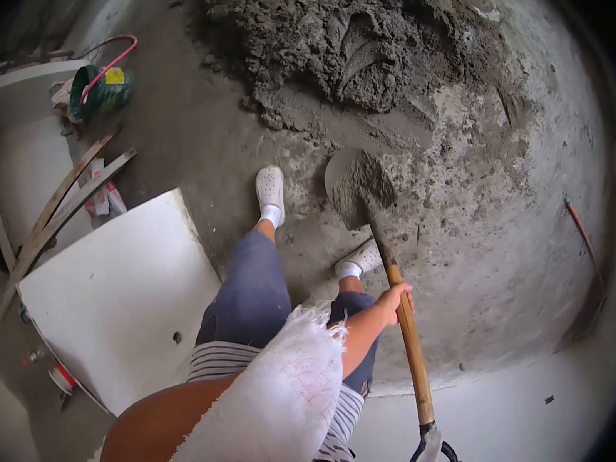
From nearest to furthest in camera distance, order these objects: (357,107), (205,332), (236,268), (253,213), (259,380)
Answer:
(259,380) → (205,332) → (236,268) → (357,107) → (253,213)

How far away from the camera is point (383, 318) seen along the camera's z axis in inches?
18.18

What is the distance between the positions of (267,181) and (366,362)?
70.4 cm

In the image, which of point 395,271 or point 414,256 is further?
point 414,256

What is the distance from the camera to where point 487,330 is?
39.50 inches

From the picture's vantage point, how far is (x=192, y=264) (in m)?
1.05

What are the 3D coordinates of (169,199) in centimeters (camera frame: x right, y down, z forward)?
(-65.4, -16.0, 97.9)

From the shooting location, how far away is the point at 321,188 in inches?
36.17

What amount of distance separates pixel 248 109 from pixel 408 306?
86.5 centimetres

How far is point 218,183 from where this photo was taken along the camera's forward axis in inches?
41.10

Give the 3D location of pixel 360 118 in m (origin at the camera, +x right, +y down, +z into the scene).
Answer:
(0.193, -0.406, 0.774)

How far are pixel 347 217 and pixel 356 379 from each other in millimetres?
499

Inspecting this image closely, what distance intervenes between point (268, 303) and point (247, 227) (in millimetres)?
646

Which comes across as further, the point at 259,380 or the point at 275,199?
the point at 275,199

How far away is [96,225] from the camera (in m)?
1.39

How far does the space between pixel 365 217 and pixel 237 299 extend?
0.45 m

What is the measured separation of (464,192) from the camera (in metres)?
0.78

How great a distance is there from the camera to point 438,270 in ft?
3.08

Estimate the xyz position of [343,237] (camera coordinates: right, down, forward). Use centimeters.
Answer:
(14.5, 2.4, 97.7)

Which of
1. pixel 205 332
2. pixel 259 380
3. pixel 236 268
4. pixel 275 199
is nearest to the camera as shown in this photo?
pixel 259 380

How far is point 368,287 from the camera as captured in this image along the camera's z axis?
3.376 feet

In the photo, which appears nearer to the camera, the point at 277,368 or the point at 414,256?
the point at 277,368

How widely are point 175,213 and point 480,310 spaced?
64.41 inches
